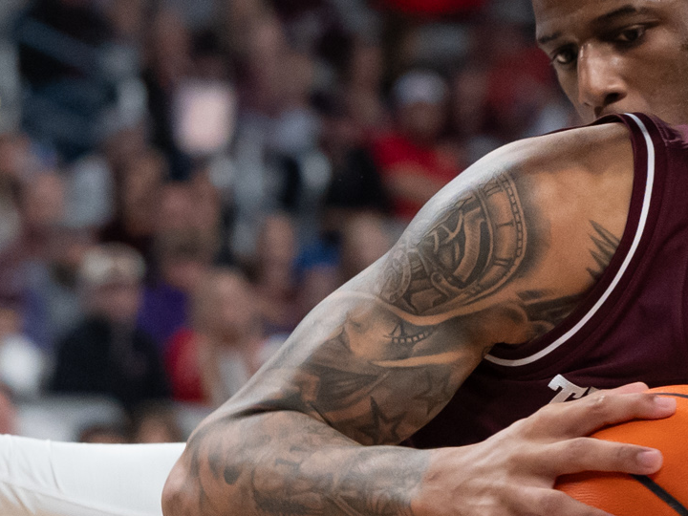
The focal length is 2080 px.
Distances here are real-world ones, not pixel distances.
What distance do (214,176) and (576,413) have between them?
887 centimetres

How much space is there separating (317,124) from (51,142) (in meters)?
1.61

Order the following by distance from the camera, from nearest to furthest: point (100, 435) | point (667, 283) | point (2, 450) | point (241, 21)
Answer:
point (667, 283), point (2, 450), point (100, 435), point (241, 21)

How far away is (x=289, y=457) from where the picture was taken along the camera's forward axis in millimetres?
2421

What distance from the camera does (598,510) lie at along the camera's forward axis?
2094 millimetres

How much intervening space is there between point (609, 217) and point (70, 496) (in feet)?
3.71

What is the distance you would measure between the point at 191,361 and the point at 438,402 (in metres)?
6.80

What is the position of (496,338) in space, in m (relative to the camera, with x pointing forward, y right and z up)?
(2.57, 0.19, -0.10)

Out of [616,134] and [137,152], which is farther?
[137,152]

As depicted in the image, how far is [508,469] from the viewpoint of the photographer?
2105mm

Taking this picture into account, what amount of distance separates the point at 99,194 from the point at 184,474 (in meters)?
8.05

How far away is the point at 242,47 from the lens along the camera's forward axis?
12.2 metres

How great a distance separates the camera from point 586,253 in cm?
254

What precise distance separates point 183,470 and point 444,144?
31.7 feet

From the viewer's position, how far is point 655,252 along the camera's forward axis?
258 cm

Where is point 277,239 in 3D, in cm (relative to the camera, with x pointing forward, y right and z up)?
(1016, -32, 9)

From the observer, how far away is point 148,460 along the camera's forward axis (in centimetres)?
332

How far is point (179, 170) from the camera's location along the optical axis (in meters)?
10.9

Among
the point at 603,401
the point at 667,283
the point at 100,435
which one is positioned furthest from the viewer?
the point at 100,435

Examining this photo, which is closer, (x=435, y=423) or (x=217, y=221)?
(x=435, y=423)

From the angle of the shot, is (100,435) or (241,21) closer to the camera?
(100,435)

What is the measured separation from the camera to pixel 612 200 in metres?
2.58

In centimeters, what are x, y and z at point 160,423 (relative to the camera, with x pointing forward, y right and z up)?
(766, -67, -61)
